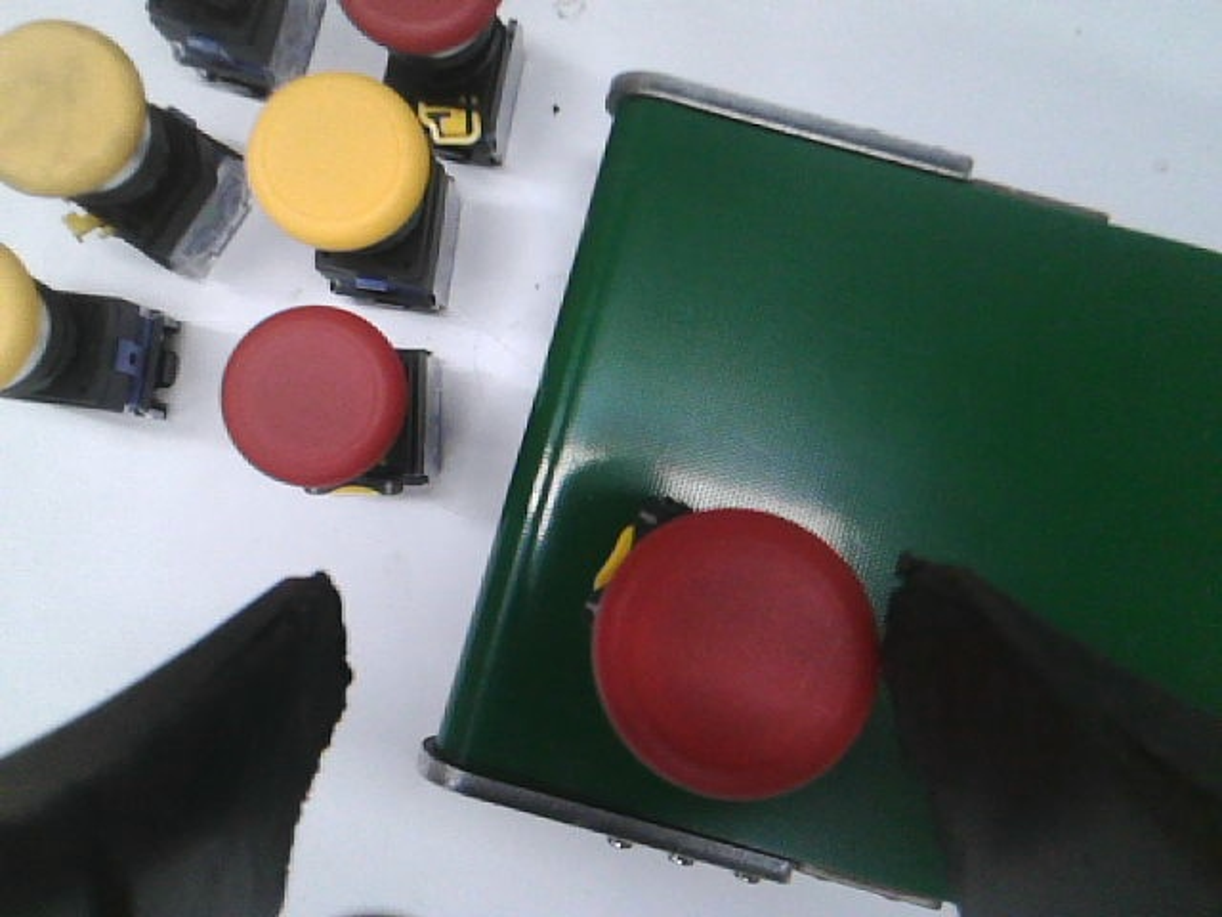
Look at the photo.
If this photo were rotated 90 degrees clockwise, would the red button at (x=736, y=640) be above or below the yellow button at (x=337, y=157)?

below

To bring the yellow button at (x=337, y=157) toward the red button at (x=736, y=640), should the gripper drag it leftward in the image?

no

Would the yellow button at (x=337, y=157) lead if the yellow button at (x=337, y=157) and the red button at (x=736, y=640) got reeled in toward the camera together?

no

